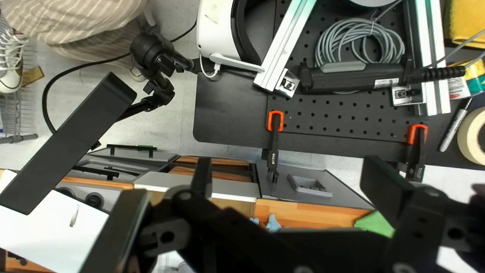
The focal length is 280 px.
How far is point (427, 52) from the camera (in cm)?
51.6
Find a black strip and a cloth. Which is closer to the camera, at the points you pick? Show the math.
Black strip: pixel (111, 97), depth: about 27.8 cm
Cloth: pixel (463, 25), depth: about 54.0 cm
Comparison: 27.8 < 54.0
Answer: black strip
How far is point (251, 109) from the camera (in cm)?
60.2
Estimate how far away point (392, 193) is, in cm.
13.1
